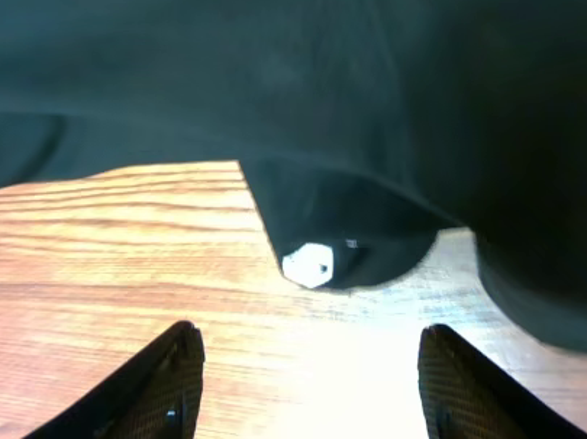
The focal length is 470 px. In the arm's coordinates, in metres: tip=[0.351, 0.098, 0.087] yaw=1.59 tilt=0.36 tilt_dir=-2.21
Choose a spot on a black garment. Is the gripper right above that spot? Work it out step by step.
Black garment: pixel (505, 71)
Where the gripper would land: (378, 220)
Gap right in the image ≈ 0.041 m
Gap up in the image ≈ 0.055 m
Image right, in the arm's axes = (cos(yaw), sin(yaw)) = (cos(1.59), sin(1.59)) = (-0.019, 1.000)
Image up, in the arm's axes = (-sin(yaw), cos(yaw)) = (-1.000, -0.019)
Move = gap right · image right + gap up · image up = 0.041 · (-0.019, 1.000) + 0.055 · (-1.000, -0.019) = (-0.056, 0.040) m
New position = tip + move = (0.351, 0.098) + (-0.056, 0.040) = (0.295, 0.138) m
Length of the move = √((-0.056)² + 0.040²) = 0.069 m
Lined up (within 0.02 m)? 0.069 ≥ 0.02, so no
